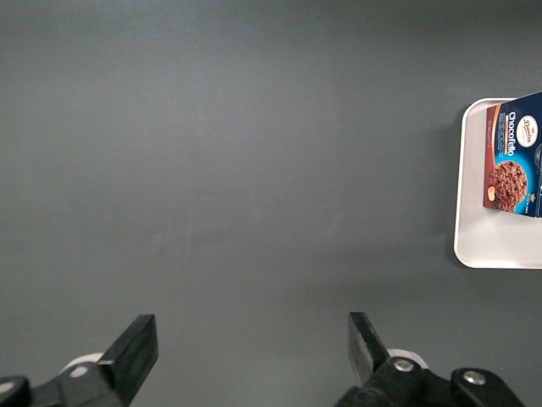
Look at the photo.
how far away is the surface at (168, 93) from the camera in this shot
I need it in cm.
50.9 centimeters
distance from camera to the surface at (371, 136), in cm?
50.3 centimeters
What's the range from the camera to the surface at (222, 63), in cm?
50.4 centimeters
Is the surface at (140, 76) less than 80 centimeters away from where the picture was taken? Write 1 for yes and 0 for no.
1
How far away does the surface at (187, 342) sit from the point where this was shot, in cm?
57.5 centimeters
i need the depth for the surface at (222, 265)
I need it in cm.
55.8 centimeters
